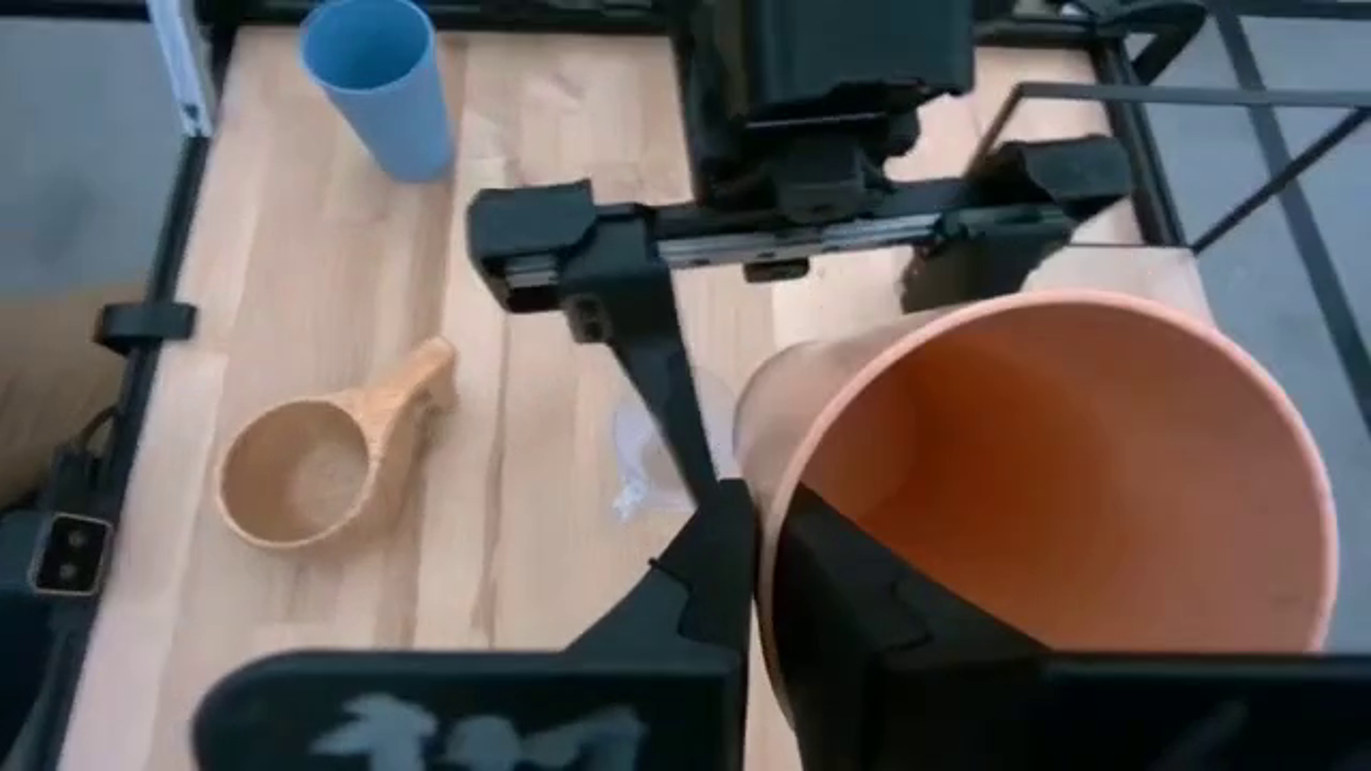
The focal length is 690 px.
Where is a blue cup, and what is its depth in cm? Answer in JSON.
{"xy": [369, 43], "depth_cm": 45.0}
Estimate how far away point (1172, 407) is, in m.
0.109
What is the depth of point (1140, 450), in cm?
11.9
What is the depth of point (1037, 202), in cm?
19.0
